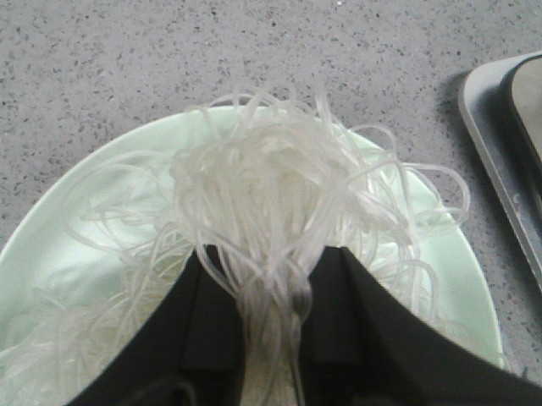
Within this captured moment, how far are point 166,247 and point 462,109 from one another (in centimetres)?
14.0

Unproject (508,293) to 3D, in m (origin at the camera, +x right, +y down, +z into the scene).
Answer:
(0.104, 0.048, 0.183)

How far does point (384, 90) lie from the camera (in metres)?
0.202

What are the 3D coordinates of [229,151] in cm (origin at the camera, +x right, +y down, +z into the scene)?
(-1.3, -1.0, 12.7)

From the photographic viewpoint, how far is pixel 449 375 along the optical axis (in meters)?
0.064

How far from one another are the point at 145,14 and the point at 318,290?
158 millimetres

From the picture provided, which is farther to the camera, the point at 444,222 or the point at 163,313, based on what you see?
the point at 444,222

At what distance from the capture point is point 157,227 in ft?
0.523

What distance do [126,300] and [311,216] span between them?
77 millimetres

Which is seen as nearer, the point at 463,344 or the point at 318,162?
the point at 318,162

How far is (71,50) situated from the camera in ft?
0.603

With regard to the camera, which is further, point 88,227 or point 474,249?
point 474,249

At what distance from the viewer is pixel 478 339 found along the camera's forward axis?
164 millimetres

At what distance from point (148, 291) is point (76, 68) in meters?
0.104

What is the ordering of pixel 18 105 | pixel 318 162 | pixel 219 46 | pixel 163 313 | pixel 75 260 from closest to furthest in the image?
pixel 163 313 → pixel 318 162 → pixel 75 260 → pixel 18 105 → pixel 219 46

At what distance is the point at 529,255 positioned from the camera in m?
0.167

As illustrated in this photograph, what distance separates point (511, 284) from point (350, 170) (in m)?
0.102

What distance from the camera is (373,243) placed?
14.8cm

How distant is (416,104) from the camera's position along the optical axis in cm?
20.3

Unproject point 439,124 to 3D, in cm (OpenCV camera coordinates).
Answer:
(8.1, -2.9, 20.1)

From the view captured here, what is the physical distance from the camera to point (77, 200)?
0.156 meters

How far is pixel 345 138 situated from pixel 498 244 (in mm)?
92

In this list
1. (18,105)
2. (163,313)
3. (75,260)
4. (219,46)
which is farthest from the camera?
(219,46)
